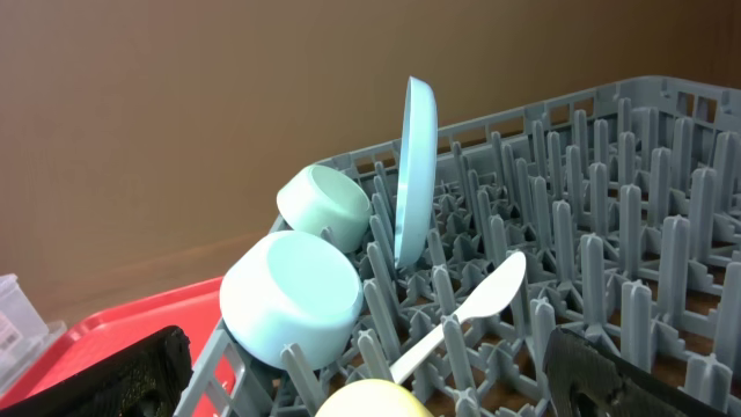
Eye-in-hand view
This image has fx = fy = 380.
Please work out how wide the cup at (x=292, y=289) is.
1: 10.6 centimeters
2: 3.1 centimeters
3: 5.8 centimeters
1
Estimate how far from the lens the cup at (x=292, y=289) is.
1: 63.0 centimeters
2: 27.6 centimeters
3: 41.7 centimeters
2
